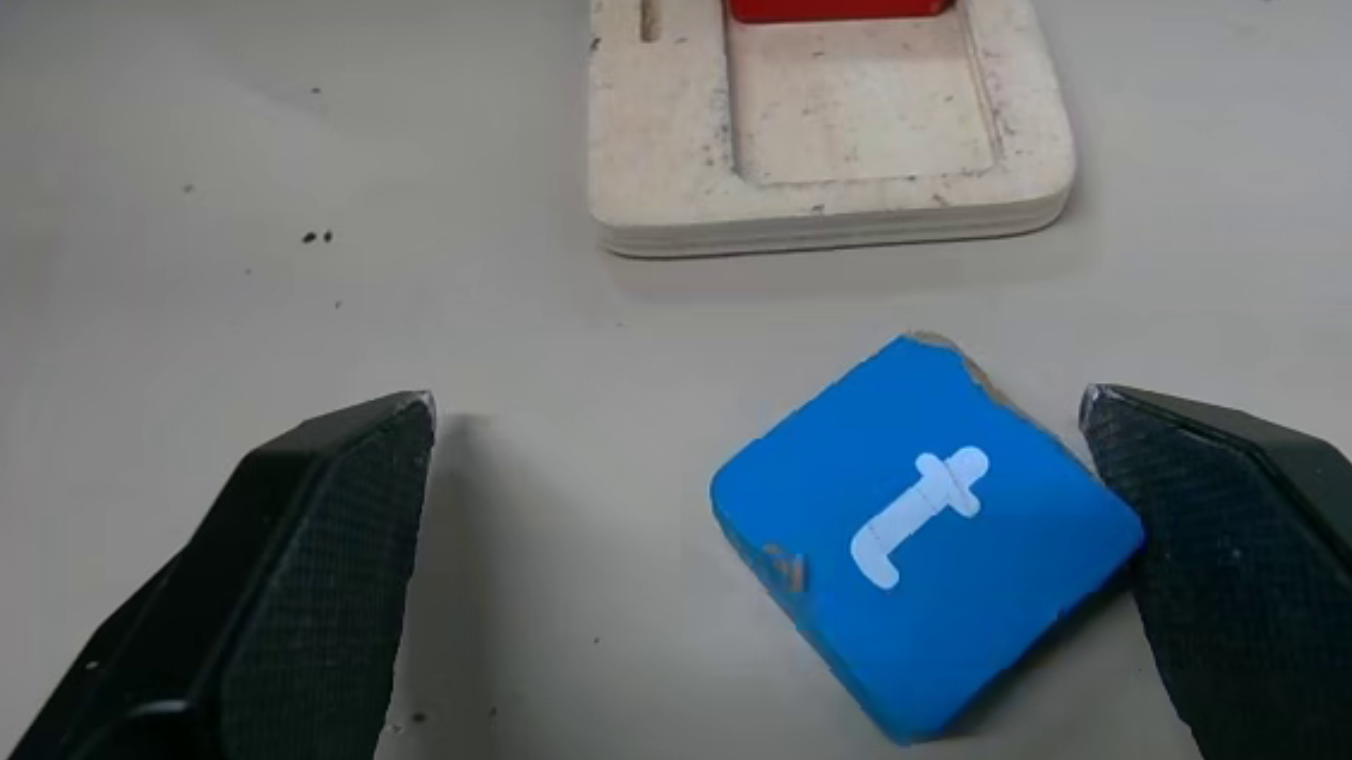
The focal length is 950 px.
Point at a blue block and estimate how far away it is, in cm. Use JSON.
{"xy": [924, 528], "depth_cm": 9.0}
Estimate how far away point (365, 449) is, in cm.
8.1
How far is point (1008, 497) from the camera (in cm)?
9.2
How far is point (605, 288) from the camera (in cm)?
11.9
